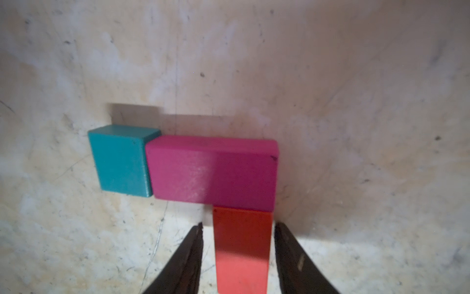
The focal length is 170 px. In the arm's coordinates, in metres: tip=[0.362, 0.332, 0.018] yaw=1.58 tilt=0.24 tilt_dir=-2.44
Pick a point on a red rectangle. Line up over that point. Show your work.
Red rectangle: at (241, 249)
Spot straight below the gripper: (236, 239)
Offset right in the image ≈ 0.004 m
Offset up in the image ≈ 0.002 m
Image right, in the arm's axes = (cos(yaw), sin(yaw)) = (cos(1.58), sin(1.58)) = (-0.009, 1.000)
Image up, in the arm's axes = (-sin(yaw), cos(yaw)) = (-1.000, -0.009)
Move = offset right * image right + offset up * image up = 0.004 * (-0.009, 1.000) + 0.002 * (-1.000, -0.009) = (-0.002, 0.004) m
New position = tip + move = (0.362, 0.332) + (-0.002, 0.004) = (0.360, 0.336) m
Length of the move = sqrt((-0.002)^2 + 0.004^2) = 0.004 m
Lined up before the move (within 0.02 m)? 0.004 < 0.02, so yes
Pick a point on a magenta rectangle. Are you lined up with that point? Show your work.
Magenta rectangle: at (214, 173)
Spot straight below the gripper: (236, 239)
Offset right in the image ≈ -0.009 m
Offset up in the image ≈ 0.043 m
Image right, in the arm's axes = (cos(yaw), sin(yaw)) = (cos(1.58), sin(1.58)) = (-0.009, 1.000)
Image up, in the arm's axes = (-sin(yaw), cos(yaw)) = (-1.000, -0.009)
Move = offset right * image right + offset up * image up = -0.009 * (-0.009, 1.000) + 0.043 * (-1.000, -0.009) = (-0.043, -0.009) m
New position = tip + move = (0.362, 0.332) + (-0.043, -0.009) = (0.319, 0.323) m
Length of the move = sqrt((-0.043)^2 + (-0.009)^2) = 0.044 m
Lined up (within 0.02 m)? 0.044 >= 0.02, so no
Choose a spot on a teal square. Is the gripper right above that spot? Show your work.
Teal square: at (122, 161)
Spot straight below the gripper: (236, 239)
Offset right in the image ≈ -0.056 m
Offset up in the image ≈ 0.046 m
Image right, in the arm's axes = (cos(yaw), sin(yaw)) = (cos(1.58), sin(1.58)) = (-0.009, 1.000)
Image up, in the arm's axes = (-sin(yaw), cos(yaw)) = (-1.000, -0.009)
Move = offset right * image right + offset up * image up = -0.056 * (-0.009, 1.000) + 0.046 * (-1.000, -0.009) = (-0.045, -0.056) m
New position = tip + move = (0.362, 0.332) + (-0.045, -0.056) = (0.317, 0.276) m
Length of the move = sqrt((-0.045)^2 + (-0.056)^2) = 0.072 m
Lined up (within 0.02 m)? 0.072 >= 0.02, so no
